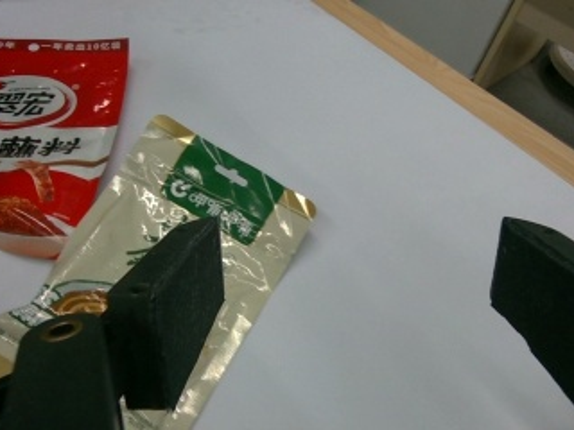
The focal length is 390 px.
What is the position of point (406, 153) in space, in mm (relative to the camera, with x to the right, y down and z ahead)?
(109, -56, 345)

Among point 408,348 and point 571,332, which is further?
point 408,348

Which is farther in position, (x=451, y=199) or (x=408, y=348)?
(x=451, y=199)

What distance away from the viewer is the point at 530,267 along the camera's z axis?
7.9 centimetres

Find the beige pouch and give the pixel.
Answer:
(124, 233)

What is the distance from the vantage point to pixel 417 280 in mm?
268

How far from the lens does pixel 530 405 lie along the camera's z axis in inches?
8.77

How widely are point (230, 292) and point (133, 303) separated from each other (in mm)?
185

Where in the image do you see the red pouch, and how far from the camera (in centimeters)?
(26, 142), 30.3 centimeters

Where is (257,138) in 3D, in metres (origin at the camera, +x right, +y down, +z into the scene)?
(-0.024, -0.065, 0.339)

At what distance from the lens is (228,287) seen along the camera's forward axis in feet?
0.819

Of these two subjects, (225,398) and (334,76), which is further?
(334,76)

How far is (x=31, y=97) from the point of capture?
0.332 m

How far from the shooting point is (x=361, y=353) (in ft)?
0.771

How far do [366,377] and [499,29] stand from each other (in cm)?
141.9

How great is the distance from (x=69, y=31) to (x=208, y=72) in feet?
0.479

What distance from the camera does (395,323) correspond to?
0.814 ft

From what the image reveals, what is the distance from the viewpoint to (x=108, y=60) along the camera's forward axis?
1.198ft

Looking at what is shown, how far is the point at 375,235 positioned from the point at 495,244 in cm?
9.8
